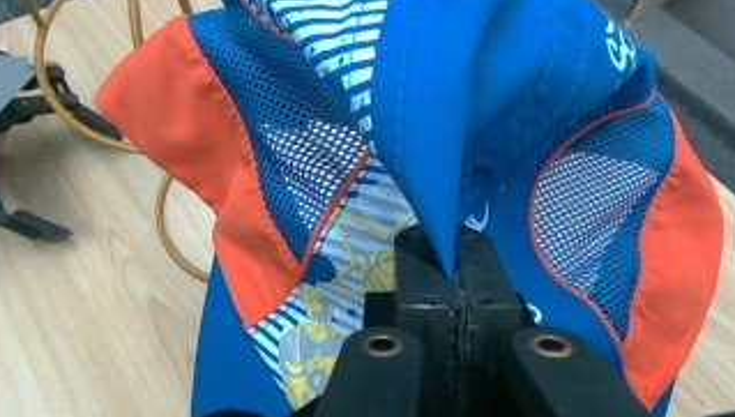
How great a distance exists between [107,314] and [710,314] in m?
0.471

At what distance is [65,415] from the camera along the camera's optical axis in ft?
1.116

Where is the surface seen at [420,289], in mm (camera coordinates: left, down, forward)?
(-9, 14, 85)

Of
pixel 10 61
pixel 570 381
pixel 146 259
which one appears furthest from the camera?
pixel 146 259

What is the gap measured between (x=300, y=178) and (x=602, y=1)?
1.648 metres

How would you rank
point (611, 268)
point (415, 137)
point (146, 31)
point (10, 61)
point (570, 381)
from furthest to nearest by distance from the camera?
1. point (146, 31)
2. point (10, 61)
3. point (611, 268)
4. point (415, 137)
5. point (570, 381)

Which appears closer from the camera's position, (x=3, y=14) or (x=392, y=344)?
(x=392, y=344)

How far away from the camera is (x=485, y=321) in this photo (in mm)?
78

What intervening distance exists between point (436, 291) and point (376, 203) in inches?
1.91

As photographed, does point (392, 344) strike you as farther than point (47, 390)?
No

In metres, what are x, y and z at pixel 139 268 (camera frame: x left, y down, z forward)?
(0.176, 0.047, 0.395)

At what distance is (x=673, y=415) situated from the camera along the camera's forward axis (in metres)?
0.346

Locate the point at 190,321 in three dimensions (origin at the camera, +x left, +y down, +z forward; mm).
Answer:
(131, 84, 374)

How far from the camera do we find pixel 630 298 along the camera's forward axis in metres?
0.138

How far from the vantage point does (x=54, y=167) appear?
44.0 centimetres

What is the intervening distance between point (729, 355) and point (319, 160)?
39.9cm

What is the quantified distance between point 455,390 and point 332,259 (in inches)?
2.50

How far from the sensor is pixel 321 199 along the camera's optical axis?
136 millimetres

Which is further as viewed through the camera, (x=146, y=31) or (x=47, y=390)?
(x=146, y=31)

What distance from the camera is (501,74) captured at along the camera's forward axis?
0.363 ft

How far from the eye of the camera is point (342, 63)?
3.95 inches

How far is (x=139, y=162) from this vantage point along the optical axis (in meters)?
0.443

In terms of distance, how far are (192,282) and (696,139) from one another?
1.331 m
